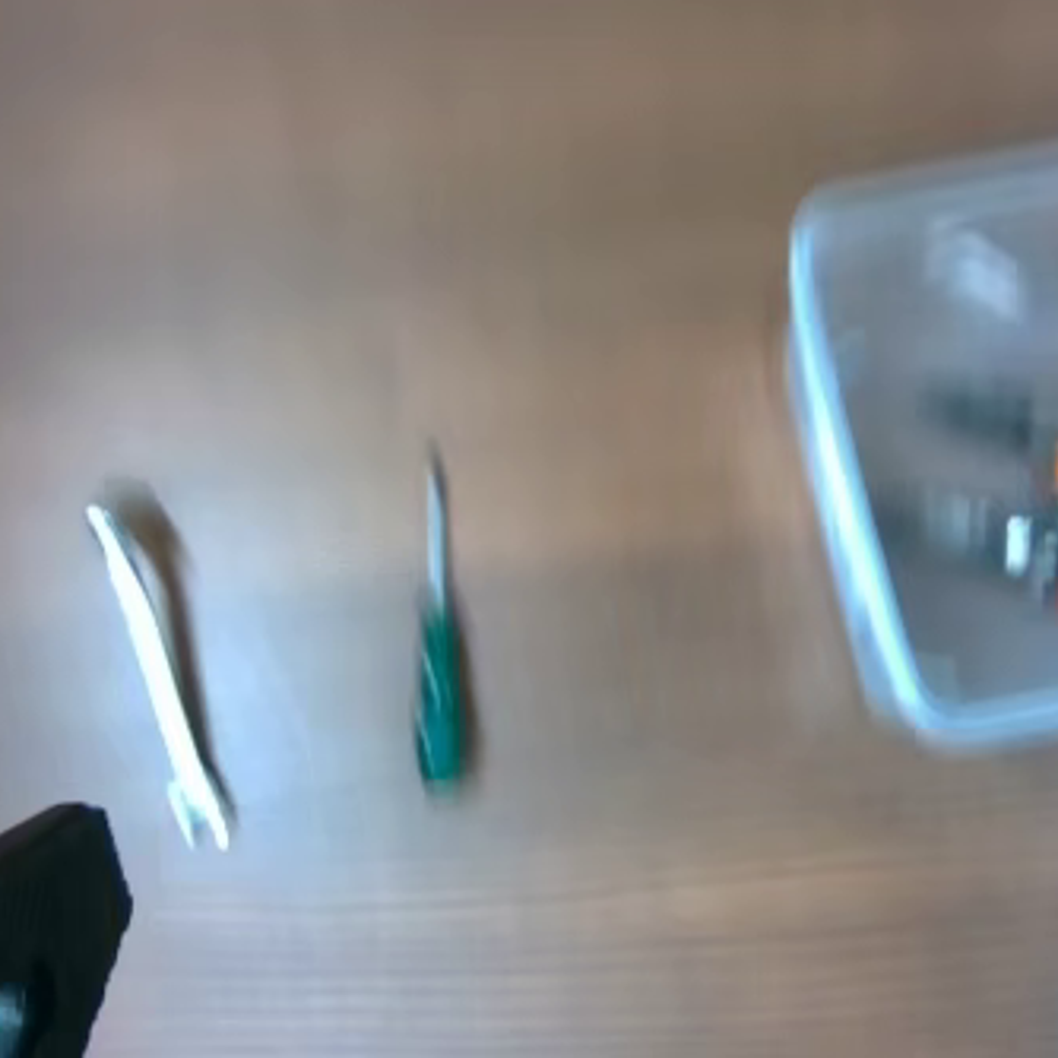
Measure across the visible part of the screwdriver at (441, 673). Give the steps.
Actual span ≈ 13.0 cm
Opposite edges: (441, 464), (441, 787)
Span in the image = 787 - 464 = 323 px
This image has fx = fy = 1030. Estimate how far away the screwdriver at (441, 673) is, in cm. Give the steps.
Depth = focal length · actual span / span in the image = 1030 · 13.0 / 323 = 41.5 cm
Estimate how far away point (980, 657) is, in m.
0.41
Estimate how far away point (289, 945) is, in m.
0.39
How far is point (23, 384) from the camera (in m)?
0.44
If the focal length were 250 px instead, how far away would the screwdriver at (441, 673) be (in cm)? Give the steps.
Depth = focal length · actual span / span in the image = 250 · 13.0 / 323 = 10.1 cm
